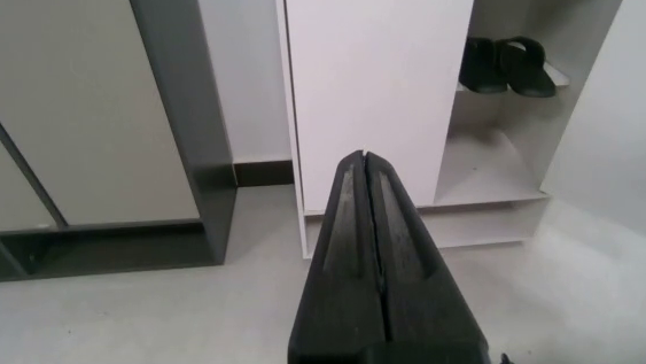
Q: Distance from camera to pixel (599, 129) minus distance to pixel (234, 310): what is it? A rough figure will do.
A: About -0.11 meters
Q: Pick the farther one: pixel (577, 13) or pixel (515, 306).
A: Pixel (515, 306)
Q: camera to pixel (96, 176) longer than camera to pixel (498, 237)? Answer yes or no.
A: No
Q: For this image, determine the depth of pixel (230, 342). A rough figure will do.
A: About 0.67 meters
